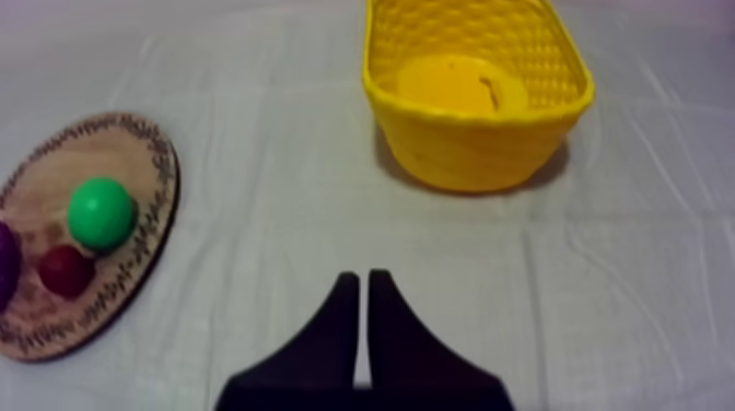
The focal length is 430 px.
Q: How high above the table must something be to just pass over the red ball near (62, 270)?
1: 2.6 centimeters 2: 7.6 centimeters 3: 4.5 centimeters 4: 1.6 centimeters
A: 3
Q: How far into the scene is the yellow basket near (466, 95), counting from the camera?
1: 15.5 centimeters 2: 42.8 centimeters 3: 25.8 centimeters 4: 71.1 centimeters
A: 2
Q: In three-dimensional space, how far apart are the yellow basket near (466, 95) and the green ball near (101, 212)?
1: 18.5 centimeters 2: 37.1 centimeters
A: 2
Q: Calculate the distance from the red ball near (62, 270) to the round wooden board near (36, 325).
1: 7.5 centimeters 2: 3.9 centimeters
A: 1
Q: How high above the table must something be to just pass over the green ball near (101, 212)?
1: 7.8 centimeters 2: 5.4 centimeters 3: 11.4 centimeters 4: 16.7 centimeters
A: 2
